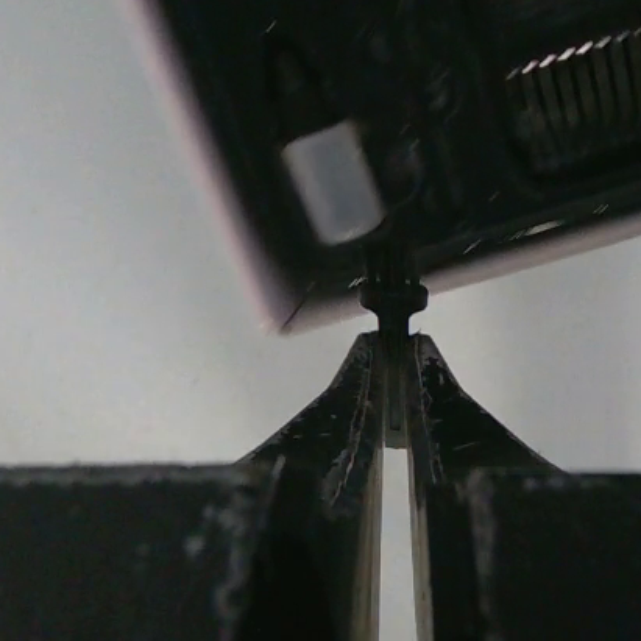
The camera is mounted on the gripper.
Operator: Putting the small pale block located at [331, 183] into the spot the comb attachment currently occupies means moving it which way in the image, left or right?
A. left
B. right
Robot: B. right
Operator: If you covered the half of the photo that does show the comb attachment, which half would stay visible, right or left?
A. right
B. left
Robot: B. left
